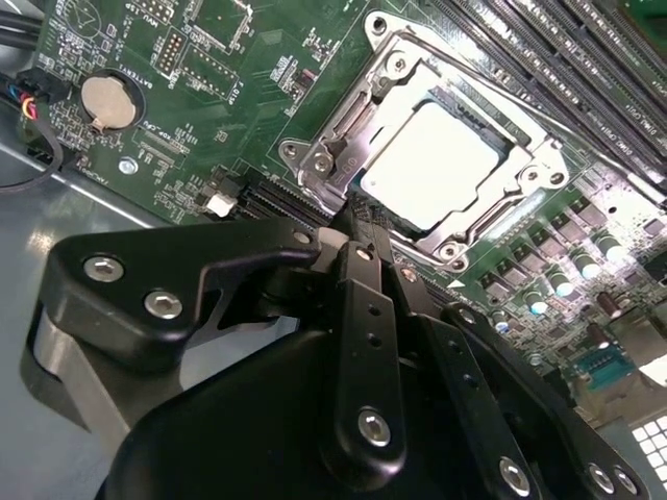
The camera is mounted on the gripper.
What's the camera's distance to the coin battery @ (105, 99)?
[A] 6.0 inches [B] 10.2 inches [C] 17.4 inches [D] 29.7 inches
[A]
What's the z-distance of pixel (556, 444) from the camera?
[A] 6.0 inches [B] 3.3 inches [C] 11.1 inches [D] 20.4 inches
[B]
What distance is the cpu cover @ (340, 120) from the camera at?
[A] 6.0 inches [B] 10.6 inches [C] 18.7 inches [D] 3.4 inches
[A]
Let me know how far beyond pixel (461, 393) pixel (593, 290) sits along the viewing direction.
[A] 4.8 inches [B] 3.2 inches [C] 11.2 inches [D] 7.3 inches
[A]
